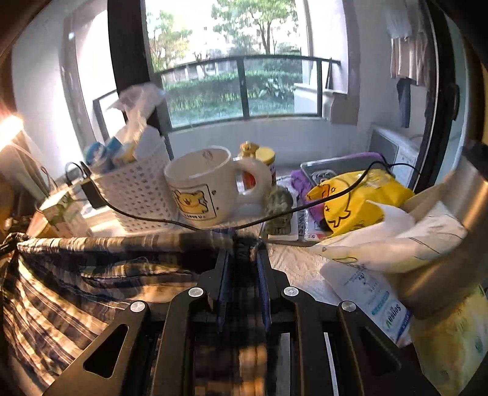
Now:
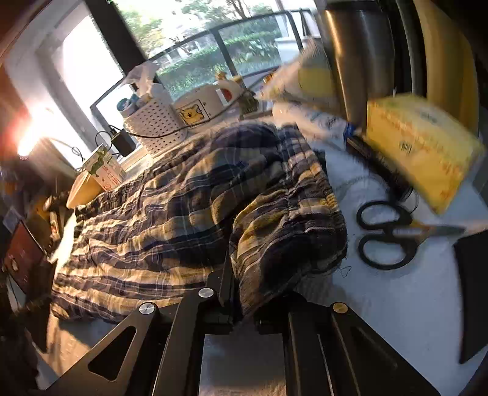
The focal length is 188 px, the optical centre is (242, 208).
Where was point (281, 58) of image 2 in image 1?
[294, 104]
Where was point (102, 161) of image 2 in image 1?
[63, 218]
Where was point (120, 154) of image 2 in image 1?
[89, 202]
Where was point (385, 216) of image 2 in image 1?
out of view
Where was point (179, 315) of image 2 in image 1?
on the gripper
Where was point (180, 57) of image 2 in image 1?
[197, 74]
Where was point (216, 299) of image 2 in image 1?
on the gripper
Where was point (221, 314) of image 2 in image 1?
on the gripper
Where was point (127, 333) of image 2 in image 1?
on the gripper
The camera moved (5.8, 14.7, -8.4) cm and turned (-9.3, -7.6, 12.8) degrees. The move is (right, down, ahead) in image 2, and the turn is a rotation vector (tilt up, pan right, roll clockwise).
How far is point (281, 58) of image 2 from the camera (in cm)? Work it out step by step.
Match in image 1: (294, 104)
Lens distortion: too large to triangulate
Estimated depth ~ 145.6 cm
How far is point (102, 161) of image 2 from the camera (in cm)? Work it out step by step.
Match in image 1: (63, 218)
Lens distortion: too large to triangulate
Estimated depth ~ 32.7 cm
